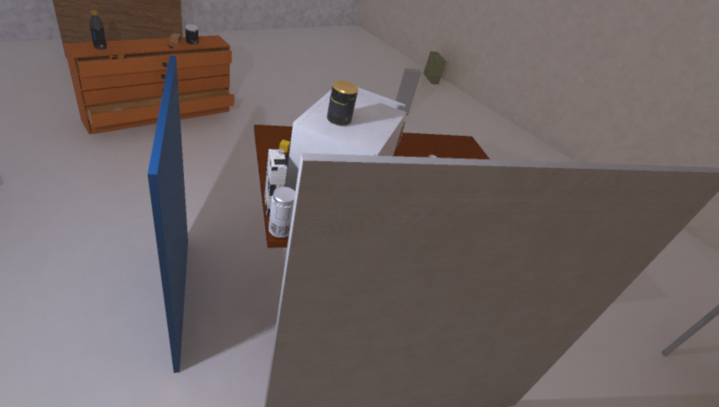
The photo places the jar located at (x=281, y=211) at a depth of 117 cm.
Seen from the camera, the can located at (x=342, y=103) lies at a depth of 119 cm.
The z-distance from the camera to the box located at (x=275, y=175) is 121 cm.
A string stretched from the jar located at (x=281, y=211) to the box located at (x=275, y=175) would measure 11 cm.
